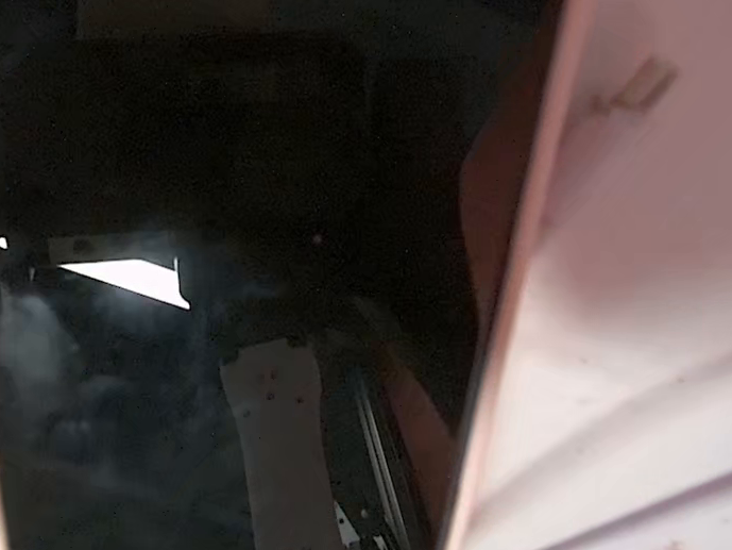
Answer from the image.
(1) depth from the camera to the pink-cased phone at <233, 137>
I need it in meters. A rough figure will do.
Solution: 0.08 m
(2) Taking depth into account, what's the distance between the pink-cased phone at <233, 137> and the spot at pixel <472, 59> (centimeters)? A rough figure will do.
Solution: 3 cm
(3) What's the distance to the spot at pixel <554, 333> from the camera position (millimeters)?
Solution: 128 mm
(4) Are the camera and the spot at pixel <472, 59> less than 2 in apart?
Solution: nope
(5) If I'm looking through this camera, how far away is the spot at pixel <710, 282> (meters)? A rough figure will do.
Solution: 0.13 m
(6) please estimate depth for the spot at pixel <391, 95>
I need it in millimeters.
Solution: 87 mm
